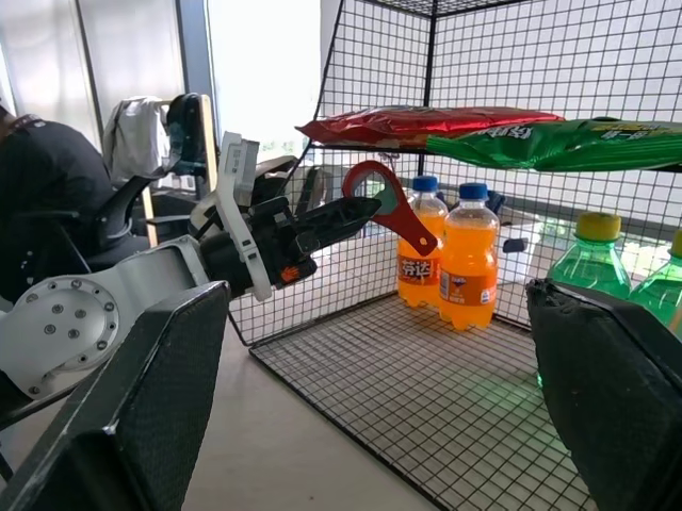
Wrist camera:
From the viewpoint of this photo, the red bottle opener at pixel (389, 202) is 350 millimetres away.
From the viewpoint of this photo, point (206, 264) is 290 millimetres away.
From the viewpoint of this photo, point (586, 270) is 318 millimetres away.
From the viewpoint of this photo, point (280, 265) is 307 millimetres away.
From the viewpoint of this photo, point (463, 372) is 389 millimetres away.
From the viewpoint of this photo, point (480, 359) is 408 millimetres away.
The camera depth at point (299, 235) is 304 millimetres.
